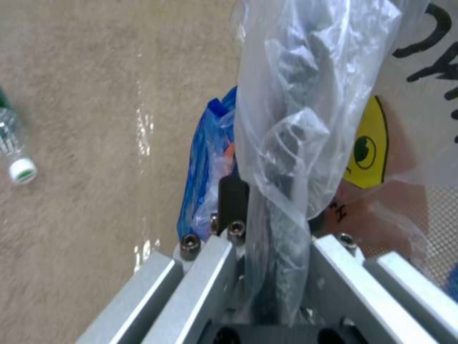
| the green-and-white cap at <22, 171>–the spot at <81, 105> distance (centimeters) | 13.5 |
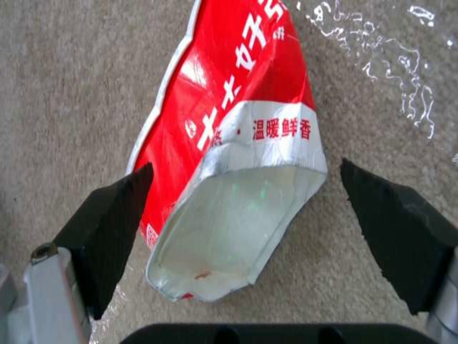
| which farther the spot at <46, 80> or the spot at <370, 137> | spot at <46, 80> |
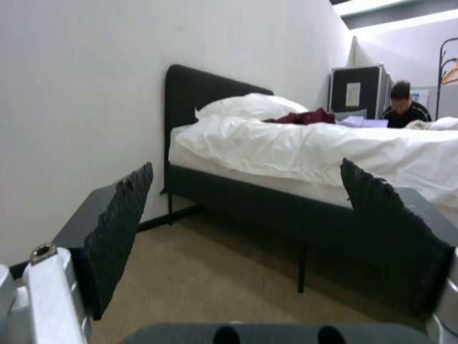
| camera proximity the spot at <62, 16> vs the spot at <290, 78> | spot at <62, 16> |
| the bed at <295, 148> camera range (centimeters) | 96.3 |
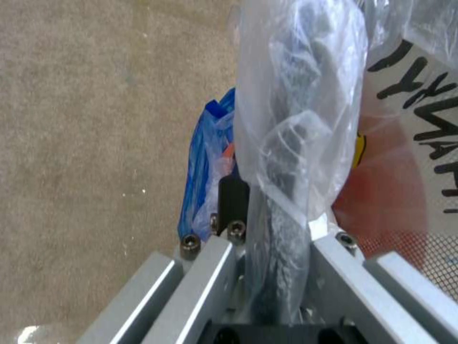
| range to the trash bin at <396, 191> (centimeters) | 23.7 |
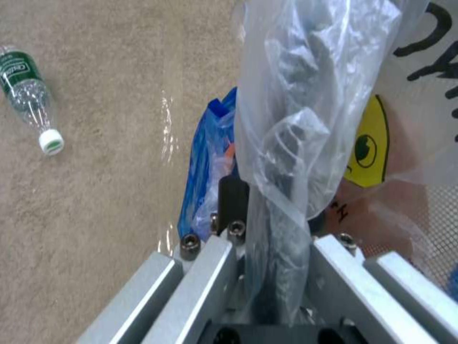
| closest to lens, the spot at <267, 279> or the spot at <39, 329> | spot at <267, 279> |
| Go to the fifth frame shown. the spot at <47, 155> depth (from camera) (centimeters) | 39.9 |
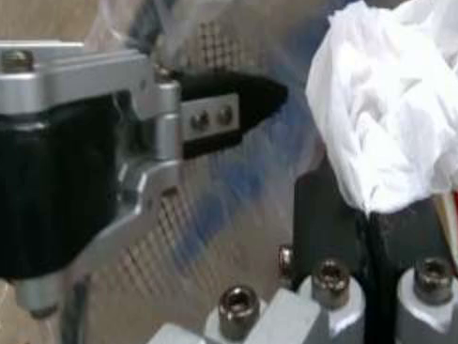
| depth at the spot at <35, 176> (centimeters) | 11.5 |
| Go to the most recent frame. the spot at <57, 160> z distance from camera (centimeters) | 11.9 |
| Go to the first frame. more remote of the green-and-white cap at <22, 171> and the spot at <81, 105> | spot at <81, 105> |
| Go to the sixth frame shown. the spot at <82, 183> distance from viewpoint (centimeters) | 12.9 |
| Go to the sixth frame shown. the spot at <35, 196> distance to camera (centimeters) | 11.6 |
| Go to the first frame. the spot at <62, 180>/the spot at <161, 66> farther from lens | spot at <161, 66> |
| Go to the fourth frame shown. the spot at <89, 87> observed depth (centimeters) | 51.9 |
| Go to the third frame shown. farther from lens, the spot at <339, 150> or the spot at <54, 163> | spot at <54, 163> |
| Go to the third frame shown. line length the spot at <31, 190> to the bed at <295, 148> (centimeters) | 116.1 |
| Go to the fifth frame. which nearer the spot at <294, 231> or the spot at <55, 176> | spot at <294, 231> |
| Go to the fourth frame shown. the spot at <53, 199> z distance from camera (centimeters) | 41.8 |
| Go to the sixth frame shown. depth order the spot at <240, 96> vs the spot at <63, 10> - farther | spot at <63, 10> |
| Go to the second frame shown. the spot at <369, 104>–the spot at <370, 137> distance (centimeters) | 1.4 |
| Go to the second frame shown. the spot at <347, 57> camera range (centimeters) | 13.4 |
